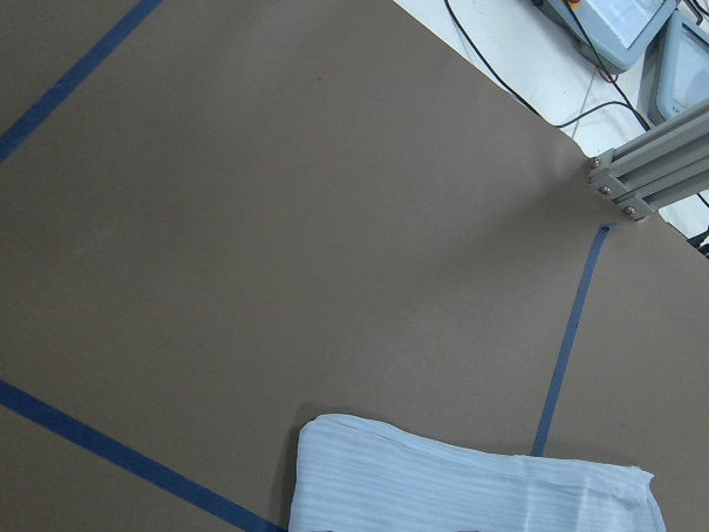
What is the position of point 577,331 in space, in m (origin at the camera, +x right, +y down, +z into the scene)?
(0.182, 0.053, 0.444)

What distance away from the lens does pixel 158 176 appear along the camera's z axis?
335mm

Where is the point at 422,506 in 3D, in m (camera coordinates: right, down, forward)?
(0.043, 0.153, 0.344)

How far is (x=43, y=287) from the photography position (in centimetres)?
29.2

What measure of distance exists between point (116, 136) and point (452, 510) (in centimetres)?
31.6

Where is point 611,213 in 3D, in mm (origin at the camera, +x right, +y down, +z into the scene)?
(236, -48, 500)

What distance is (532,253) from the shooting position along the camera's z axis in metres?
0.447

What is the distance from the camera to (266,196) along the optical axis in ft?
1.187

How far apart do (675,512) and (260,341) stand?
36.6 cm

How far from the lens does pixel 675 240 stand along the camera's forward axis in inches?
20.98

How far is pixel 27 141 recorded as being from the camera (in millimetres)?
309

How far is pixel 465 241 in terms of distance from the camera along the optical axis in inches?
16.60

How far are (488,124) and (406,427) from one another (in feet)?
0.871

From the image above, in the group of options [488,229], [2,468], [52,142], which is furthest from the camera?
[488,229]

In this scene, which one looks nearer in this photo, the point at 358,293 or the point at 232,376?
the point at 232,376

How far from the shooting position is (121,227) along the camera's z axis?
317 millimetres

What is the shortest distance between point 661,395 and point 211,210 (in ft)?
1.317

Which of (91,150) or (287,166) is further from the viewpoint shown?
(287,166)

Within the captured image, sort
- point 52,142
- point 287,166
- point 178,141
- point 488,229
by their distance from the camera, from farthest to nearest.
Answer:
1. point 488,229
2. point 287,166
3. point 178,141
4. point 52,142

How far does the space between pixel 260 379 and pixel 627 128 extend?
628 mm

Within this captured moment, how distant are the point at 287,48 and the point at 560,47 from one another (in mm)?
461

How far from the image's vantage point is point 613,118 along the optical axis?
2.347 ft

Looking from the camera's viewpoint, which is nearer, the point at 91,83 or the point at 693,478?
the point at 91,83
